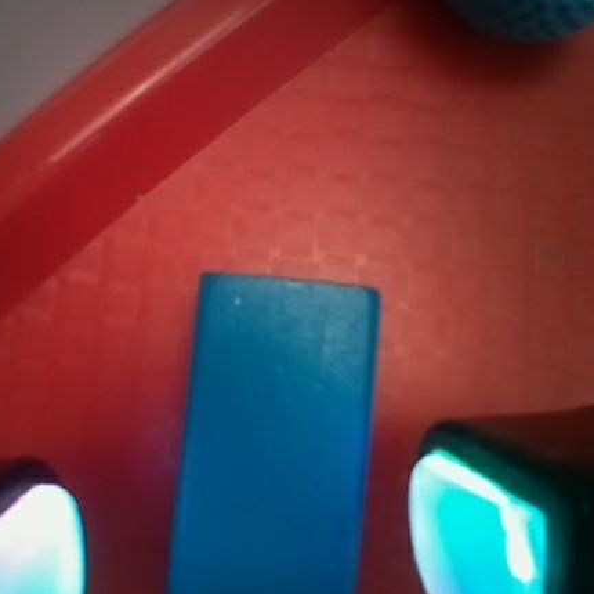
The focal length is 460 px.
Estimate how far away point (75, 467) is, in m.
0.088
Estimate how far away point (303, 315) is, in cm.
7.4
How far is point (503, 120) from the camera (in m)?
0.091
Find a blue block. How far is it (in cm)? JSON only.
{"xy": [276, 441], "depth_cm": 7.3}
